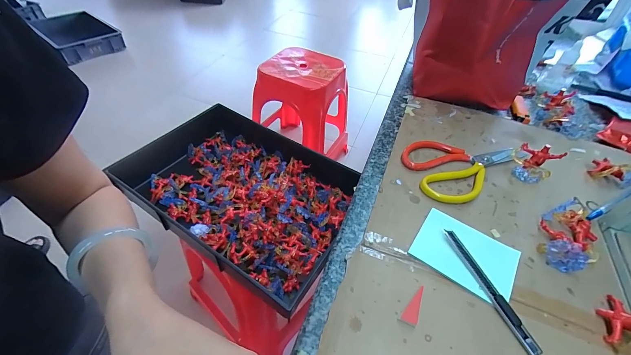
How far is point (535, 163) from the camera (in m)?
0.371
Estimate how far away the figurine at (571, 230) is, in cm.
31.6
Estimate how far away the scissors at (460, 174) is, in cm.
39.9
